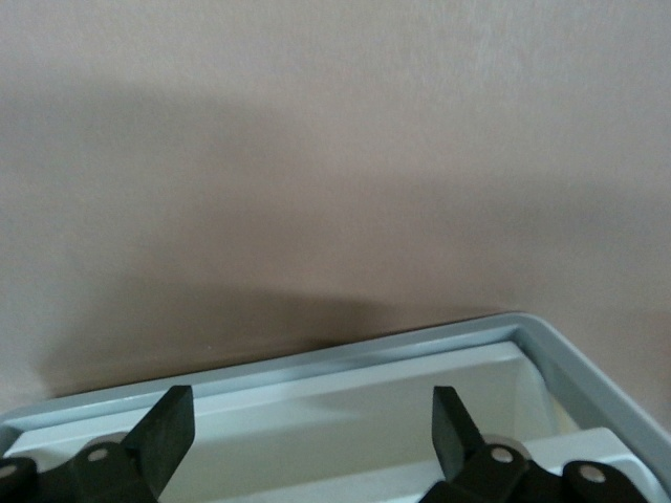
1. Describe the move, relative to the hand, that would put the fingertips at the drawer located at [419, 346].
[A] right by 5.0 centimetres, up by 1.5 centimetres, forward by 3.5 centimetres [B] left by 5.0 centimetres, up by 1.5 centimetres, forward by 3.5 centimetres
[A] right by 5.0 centimetres, up by 1.5 centimetres, forward by 3.5 centimetres
